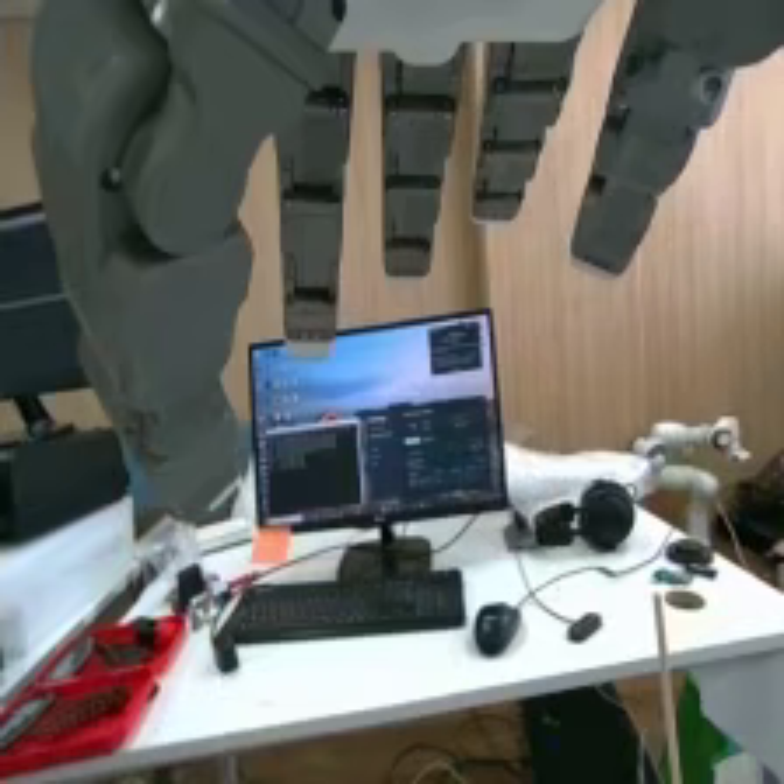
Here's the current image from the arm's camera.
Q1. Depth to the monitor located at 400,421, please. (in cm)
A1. 103.3cm

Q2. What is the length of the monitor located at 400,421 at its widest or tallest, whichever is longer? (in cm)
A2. 53.4cm

